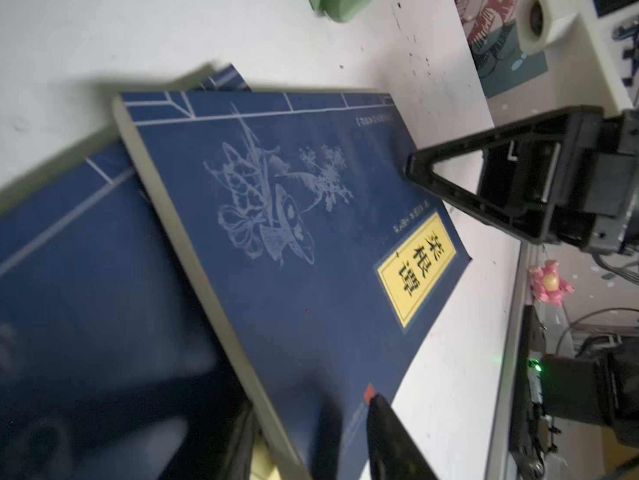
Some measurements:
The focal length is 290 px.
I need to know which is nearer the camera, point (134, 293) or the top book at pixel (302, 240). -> It's point (134, 293).
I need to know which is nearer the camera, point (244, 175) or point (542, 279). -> It's point (244, 175).
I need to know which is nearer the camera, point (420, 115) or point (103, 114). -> It's point (103, 114).
